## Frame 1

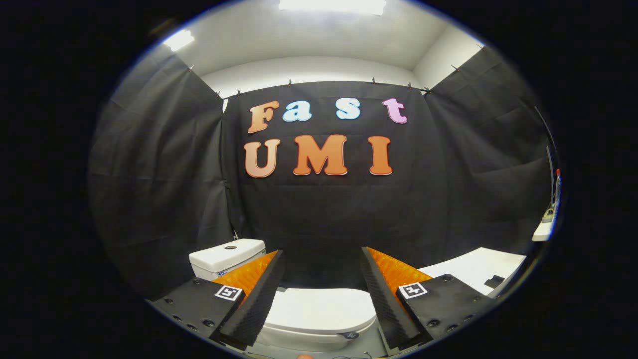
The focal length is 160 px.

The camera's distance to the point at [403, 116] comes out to 1145 mm.
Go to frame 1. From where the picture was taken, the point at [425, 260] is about 1058 mm away.
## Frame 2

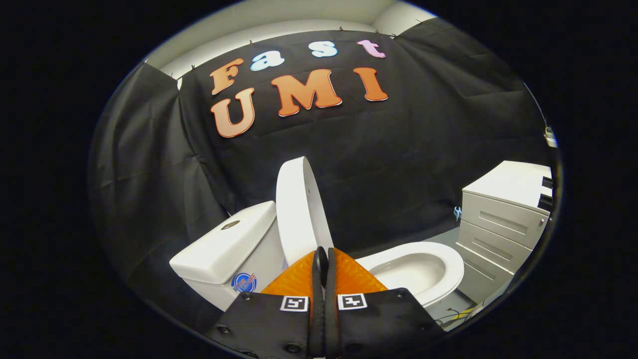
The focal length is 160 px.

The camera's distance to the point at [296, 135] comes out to 882 mm.
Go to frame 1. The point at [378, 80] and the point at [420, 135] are 878 mm apart.
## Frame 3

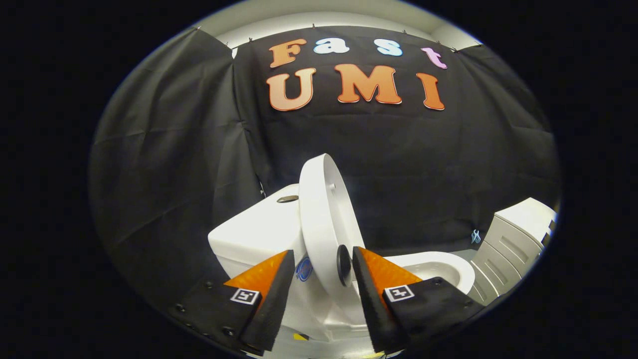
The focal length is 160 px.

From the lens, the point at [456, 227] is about 957 mm away.
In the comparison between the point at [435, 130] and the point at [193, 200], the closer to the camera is the point at [193, 200].
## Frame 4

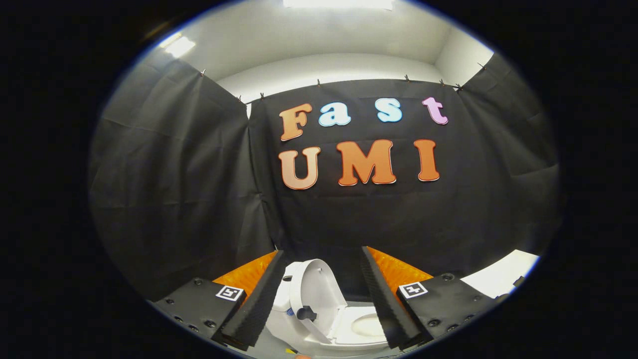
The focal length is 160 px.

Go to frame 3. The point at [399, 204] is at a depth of 962 mm.
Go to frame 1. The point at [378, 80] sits 1330 mm from the camera.
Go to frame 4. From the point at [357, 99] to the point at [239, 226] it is 1395 mm.
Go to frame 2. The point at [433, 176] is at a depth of 1030 mm.
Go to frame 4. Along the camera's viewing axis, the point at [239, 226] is 1034 mm out.
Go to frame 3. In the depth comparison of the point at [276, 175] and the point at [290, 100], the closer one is the point at [290, 100].
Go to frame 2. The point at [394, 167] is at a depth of 986 mm.
